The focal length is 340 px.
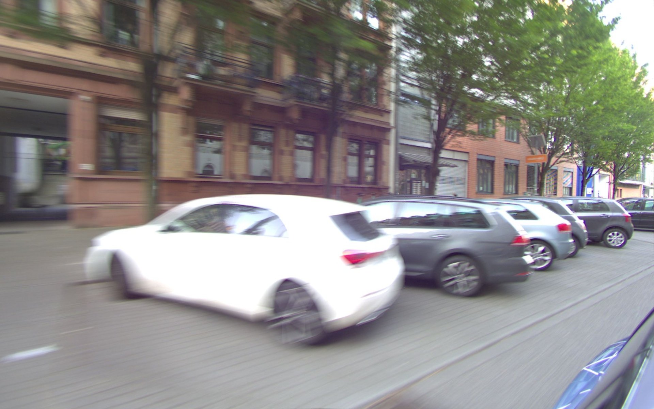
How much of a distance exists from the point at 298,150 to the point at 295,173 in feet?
3.57

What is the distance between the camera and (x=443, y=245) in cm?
514

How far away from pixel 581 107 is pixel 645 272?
1254 cm

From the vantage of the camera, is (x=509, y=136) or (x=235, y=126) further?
(x=509, y=136)

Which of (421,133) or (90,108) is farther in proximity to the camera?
(421,133)

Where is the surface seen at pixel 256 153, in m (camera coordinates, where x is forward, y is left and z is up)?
(18.63, 3.66, 2.50)

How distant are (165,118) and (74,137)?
252 cm

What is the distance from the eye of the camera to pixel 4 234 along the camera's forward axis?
8363 mm

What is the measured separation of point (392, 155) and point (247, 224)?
47.7ft

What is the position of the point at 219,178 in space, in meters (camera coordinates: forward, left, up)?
(12.02, 3.65, 0.78)

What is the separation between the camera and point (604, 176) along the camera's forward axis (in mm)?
39135

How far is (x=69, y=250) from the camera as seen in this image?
23.0 feet

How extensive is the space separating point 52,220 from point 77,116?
4055 millimetres

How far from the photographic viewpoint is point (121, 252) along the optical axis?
444cm

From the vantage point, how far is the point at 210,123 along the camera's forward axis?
1346 cm

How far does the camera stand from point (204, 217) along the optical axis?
13.3 feet

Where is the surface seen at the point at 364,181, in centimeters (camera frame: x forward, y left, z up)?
(1631, -202, 88)

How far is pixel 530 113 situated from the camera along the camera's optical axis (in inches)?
680

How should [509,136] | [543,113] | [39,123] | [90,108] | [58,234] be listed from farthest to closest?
1. [509,136]
2. [543,113]
3. [39,123]
4. [90,108]
5. [58,234]

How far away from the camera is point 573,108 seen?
57.4 feet

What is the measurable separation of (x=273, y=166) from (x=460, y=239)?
953cm

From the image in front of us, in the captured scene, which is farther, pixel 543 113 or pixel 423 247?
pixel 543 113

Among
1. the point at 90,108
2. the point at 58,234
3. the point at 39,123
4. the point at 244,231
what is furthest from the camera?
the point at 39,123
